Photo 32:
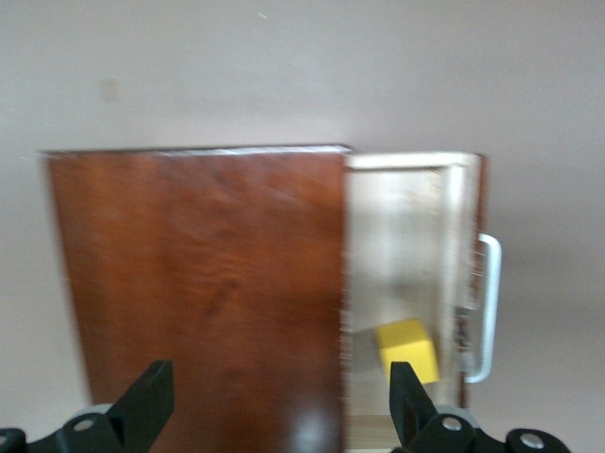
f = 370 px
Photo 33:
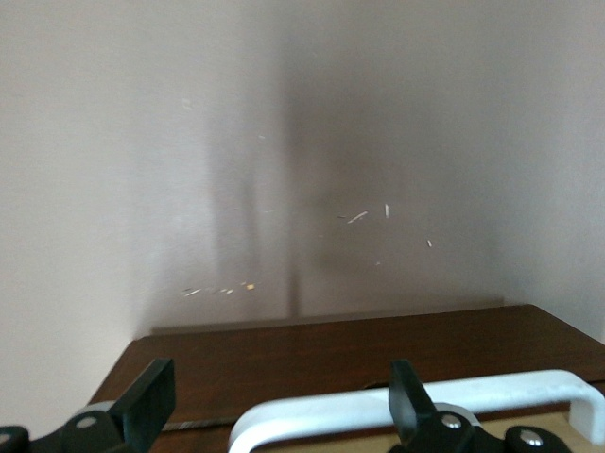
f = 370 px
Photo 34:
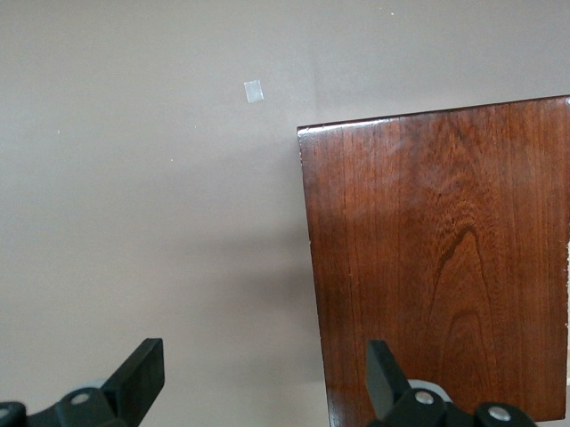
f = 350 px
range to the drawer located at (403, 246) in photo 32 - 46.8 cm
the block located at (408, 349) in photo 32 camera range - 38.5 cm
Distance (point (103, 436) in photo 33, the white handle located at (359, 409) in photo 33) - 9.4 cm
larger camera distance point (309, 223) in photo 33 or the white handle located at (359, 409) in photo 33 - Point (309, 223) in photo 33
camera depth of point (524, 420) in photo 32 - 56.0 cm
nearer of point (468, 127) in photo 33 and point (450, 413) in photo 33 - Point (450, 413) in photo 33
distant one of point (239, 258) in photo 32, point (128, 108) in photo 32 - Point (128, 108) in photo 32
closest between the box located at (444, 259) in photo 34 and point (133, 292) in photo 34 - The box located at (444, 259) in photo 34
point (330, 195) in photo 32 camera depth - 30.0 cm
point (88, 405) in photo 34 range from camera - 10.4 cm
